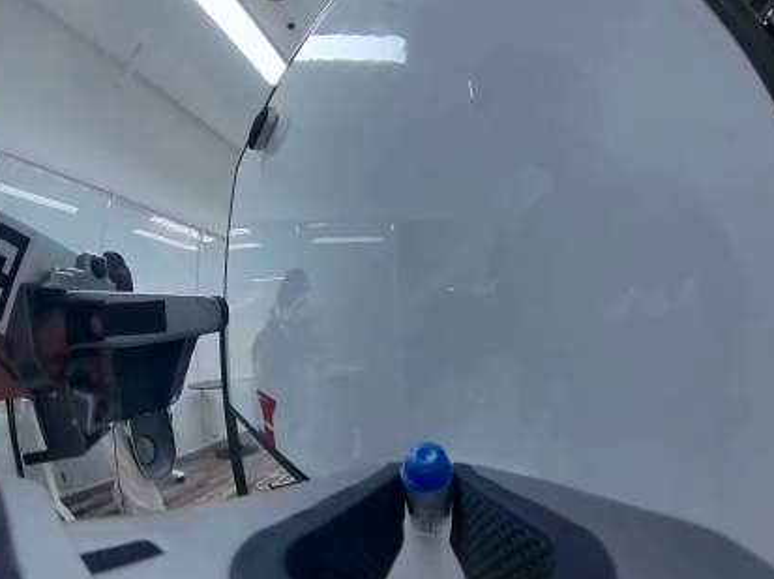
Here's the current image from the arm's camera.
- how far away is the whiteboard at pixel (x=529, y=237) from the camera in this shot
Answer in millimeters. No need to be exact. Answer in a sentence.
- The scene depth at the whiteboard at pixel (x=529, y=237) is 140 millimeters.
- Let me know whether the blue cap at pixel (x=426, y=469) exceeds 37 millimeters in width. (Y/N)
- N.
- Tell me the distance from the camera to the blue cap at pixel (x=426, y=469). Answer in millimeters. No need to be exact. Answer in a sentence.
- The distance from the camera to the blue cap at pixel (x=426, y=469) is 92 millimeters.
